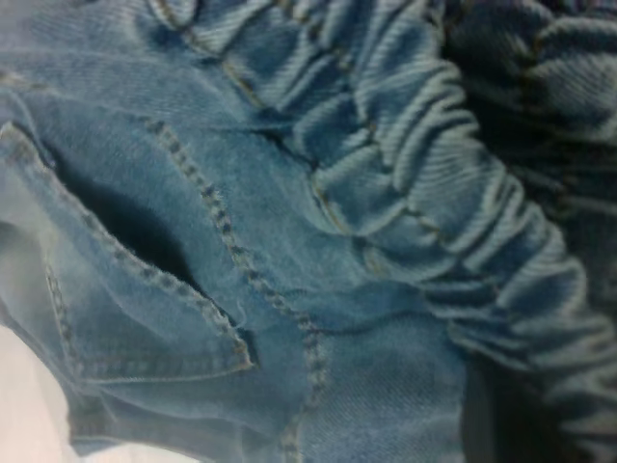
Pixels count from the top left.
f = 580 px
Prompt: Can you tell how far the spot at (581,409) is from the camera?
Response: Roughly 9.7 cm

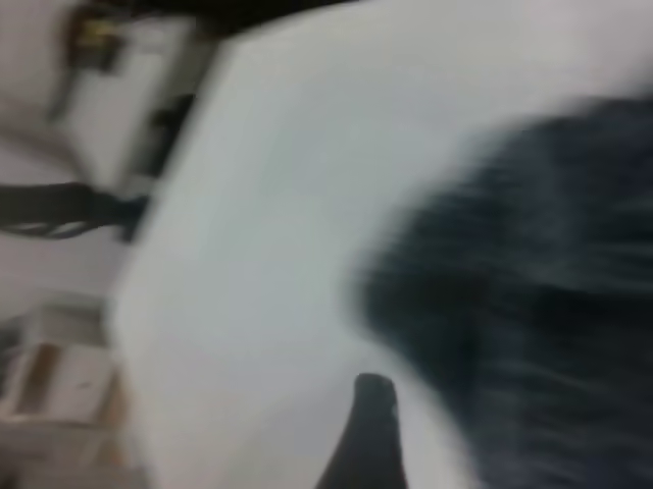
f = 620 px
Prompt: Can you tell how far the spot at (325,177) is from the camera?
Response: Roughly 49.5 cm

